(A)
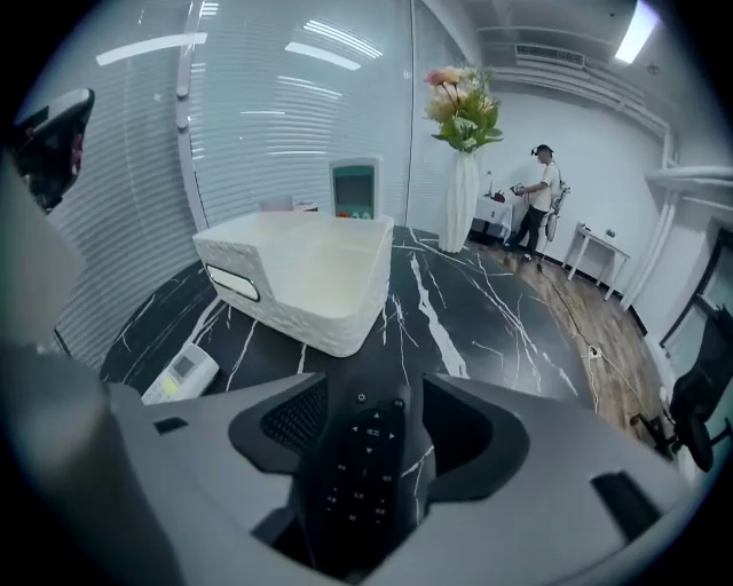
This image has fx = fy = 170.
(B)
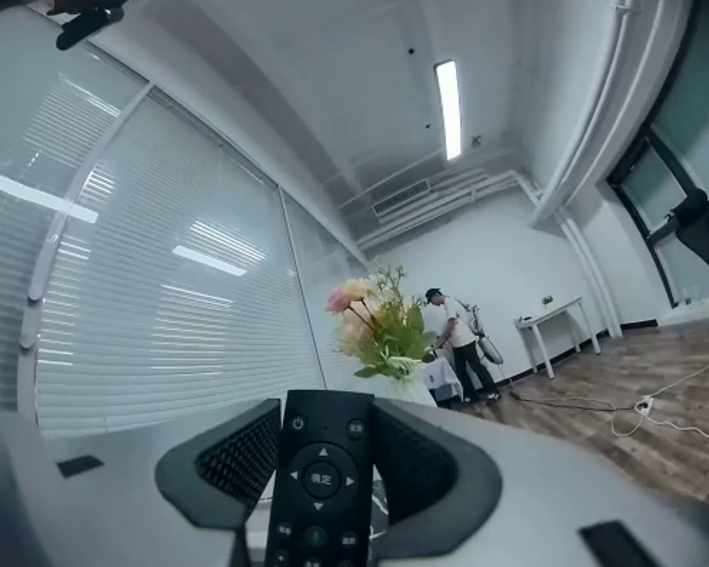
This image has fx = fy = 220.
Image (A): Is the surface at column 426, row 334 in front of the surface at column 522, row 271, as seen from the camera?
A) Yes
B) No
A) Yes
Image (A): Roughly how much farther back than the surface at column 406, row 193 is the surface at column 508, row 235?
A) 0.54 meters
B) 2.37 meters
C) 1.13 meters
C) 1.13 meters
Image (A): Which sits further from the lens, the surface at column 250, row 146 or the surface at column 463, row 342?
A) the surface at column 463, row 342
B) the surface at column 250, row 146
B) the surface at column 250, row 146
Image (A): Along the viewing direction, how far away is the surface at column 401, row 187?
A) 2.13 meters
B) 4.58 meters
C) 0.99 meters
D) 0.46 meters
C) 0.99 meters
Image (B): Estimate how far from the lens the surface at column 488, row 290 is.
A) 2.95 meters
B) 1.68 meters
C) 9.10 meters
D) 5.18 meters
A) 2.95 meters
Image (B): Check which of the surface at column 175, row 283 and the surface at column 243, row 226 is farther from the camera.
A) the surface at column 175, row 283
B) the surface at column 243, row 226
B) the surface at column 243, row 226
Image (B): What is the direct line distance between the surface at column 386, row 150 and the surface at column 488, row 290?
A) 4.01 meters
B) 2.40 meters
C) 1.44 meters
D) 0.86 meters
B) 2.40 meters
